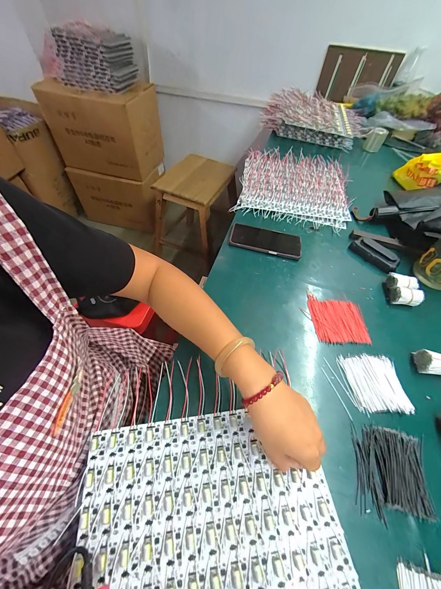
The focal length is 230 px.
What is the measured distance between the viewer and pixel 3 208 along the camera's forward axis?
182mm

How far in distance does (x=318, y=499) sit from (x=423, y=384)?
0.844ft

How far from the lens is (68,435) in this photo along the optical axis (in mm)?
254

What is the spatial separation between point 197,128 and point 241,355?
137.9 centimetres

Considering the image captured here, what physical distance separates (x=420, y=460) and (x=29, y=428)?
46.1cm

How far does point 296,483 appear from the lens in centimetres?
29.2

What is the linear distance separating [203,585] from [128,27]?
1782 mm

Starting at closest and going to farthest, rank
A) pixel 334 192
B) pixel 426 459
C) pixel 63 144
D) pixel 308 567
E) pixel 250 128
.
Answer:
pixel 308 567 < pixel 426 459 < pixel 334 192 < pixel 250 128 < pixel 63 144

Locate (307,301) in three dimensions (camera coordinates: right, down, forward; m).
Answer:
(0.171, 0.014, 0.456)

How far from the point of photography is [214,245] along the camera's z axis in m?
1.44

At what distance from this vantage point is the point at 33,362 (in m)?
0.20

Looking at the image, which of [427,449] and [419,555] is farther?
[427,449]

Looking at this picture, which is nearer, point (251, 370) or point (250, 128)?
point (251, 370)

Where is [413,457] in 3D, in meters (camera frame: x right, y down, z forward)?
(0.260, 0.218, 0.313)

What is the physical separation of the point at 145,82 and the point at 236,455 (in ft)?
4.90

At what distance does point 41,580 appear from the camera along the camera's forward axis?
30.1 centimetres

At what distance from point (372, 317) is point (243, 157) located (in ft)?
3.21

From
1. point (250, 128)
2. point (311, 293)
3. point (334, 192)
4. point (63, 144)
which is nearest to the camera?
point (311, 293)

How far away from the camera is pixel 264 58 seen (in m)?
0.73

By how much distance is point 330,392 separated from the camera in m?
0.36

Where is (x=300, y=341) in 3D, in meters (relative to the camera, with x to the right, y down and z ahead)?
(0.141, 0.082, 0.410)

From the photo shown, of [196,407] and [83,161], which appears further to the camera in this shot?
[83,161]

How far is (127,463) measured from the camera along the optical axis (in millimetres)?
289
